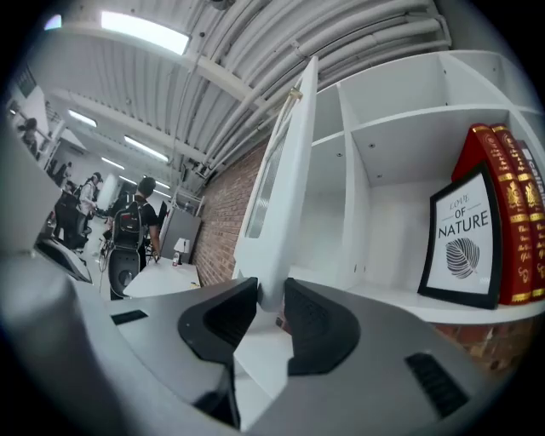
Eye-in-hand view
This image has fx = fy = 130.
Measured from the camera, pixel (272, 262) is 0.1m away.
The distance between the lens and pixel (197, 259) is 1.8m.
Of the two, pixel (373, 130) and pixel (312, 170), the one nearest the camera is pixel (373, 130).
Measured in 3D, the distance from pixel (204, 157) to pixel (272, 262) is 2.6m.
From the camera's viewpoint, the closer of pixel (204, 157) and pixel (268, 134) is pixel (268, 134).
